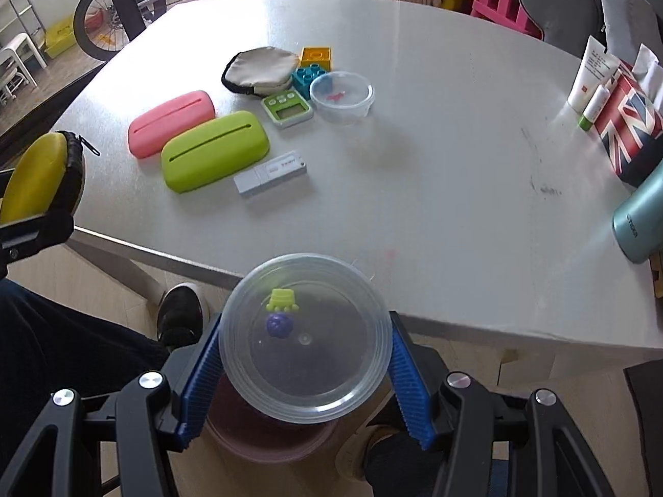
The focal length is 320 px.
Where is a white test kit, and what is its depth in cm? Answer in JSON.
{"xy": [271, 172], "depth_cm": 24.3}
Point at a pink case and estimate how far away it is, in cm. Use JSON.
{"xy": [172, 123], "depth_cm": 27.7}
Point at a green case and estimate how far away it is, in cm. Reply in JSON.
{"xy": [215, 151], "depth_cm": 25.0}
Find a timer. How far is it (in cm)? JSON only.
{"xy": [287, 108], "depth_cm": 28.0}
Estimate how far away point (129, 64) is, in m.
0.394
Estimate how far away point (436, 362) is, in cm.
8.5
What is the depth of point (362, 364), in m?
0.116
